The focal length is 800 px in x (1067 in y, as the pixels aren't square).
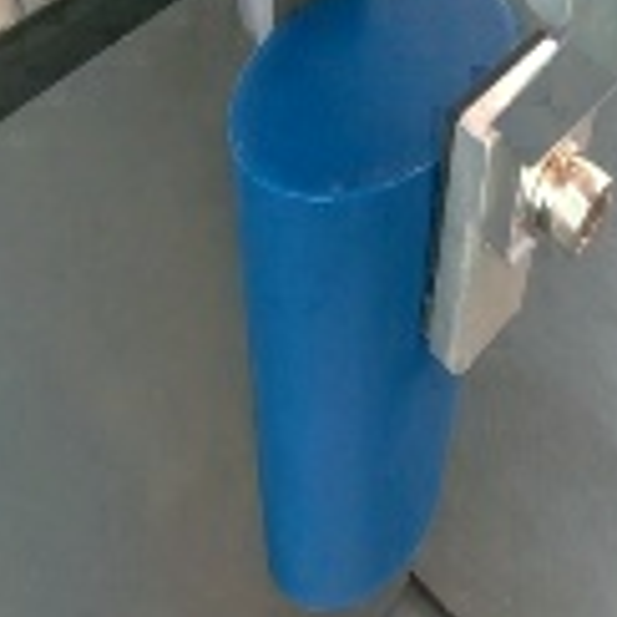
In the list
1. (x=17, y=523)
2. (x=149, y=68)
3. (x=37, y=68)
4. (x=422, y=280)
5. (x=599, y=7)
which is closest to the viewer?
(x=599, y=7)

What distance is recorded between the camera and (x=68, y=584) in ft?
0.847

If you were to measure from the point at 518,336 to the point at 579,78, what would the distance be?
0.240 meters

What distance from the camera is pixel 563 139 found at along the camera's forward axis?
114mm

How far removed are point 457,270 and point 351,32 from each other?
4.0 cm

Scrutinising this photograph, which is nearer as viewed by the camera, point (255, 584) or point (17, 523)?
point (17, 523)

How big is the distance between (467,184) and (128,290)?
182mm

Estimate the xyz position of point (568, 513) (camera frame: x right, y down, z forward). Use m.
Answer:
(0.110, 0.065, 0.325)

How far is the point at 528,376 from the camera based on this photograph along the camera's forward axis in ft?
1.106

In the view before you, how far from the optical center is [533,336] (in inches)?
13.30

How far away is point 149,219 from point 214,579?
0.101 metres

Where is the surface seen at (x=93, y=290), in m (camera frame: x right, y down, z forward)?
(-0.071, -0.004, 0.267)

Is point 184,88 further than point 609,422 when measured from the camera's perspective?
No

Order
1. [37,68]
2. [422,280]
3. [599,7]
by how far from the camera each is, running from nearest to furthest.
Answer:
[599,7], [422,280], [37,68]

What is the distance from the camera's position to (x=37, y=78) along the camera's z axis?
1.041 feet

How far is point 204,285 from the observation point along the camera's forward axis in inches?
11.53

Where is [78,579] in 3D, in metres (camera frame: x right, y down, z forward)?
(-0.076, 0.067, 0.260)

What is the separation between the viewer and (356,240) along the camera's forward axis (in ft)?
0.399

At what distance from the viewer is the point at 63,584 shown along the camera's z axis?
0.844ft

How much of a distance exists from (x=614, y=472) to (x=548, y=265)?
0.071 meters

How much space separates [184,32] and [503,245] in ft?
0.653

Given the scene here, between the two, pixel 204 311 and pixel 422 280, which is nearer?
pixel 422 280

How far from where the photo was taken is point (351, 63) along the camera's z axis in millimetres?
135
